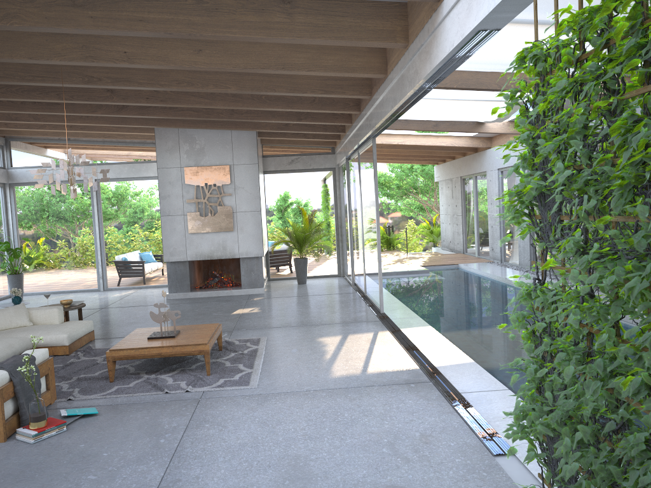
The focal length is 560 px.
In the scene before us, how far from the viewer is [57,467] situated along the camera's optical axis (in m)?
3.85

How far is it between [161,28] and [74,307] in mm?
4821

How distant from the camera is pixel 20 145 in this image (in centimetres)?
1329

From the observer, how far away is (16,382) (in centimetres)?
454

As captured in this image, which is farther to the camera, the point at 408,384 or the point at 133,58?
the point at 133,58

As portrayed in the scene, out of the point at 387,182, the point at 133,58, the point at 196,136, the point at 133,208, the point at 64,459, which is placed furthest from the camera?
the point at 387,182

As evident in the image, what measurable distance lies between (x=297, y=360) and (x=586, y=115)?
15.5ft

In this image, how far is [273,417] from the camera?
4.60 metres

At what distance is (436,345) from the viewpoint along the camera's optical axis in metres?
6.63

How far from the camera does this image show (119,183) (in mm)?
13496

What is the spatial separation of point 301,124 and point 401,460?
8224 millimetres

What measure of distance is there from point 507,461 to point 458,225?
50.2 feet

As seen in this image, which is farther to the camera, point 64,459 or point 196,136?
point 196,136

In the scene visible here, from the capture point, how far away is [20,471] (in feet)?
12.6

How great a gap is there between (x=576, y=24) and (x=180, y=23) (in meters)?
3.83

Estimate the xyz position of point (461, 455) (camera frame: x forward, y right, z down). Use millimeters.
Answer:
(3715, 899, 1397)

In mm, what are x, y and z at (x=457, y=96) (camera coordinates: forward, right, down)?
(9332, 2183, -2447)

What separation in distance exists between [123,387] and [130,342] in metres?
0.61

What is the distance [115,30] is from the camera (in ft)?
16.4

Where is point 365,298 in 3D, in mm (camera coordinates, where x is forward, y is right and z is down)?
(10341, 729, 997)

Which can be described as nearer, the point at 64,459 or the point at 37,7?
the point at 64,459

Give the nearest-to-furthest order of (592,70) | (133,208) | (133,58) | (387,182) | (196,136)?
(592,70), (133,58), (196,136), (133,208), (387,182)

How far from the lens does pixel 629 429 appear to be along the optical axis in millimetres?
2023
